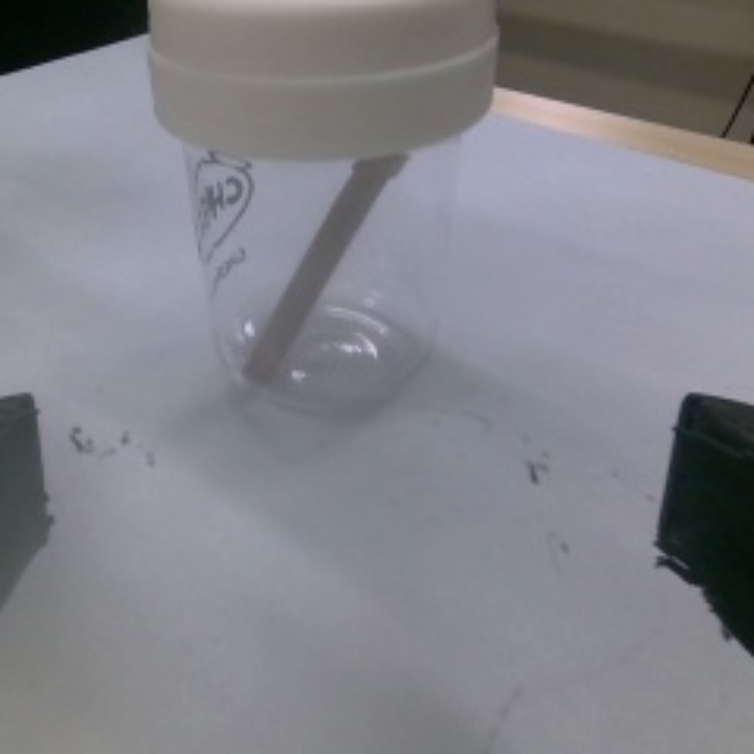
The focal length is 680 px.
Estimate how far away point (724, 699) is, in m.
0.137
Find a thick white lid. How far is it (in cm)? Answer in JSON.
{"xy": [293, 80], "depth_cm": 13.1}
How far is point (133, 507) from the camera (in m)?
0.182
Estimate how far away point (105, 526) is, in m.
0.178
